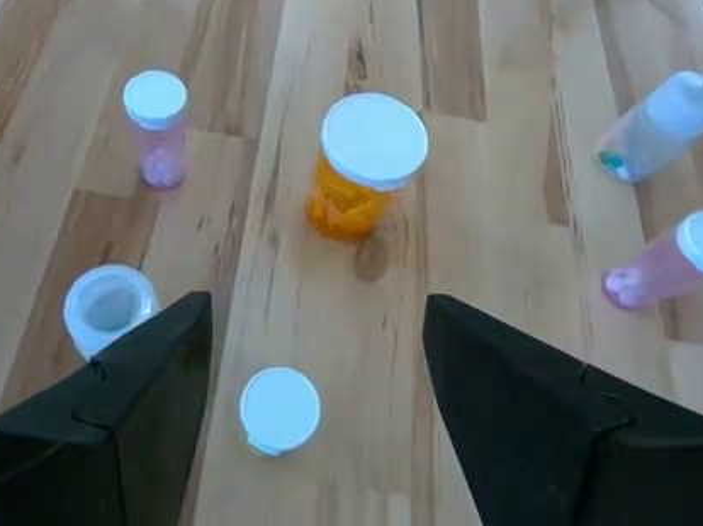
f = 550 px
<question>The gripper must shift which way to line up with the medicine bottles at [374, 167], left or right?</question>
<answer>right</answer>
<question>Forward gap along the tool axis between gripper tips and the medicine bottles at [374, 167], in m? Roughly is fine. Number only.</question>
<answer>0.12</answer>
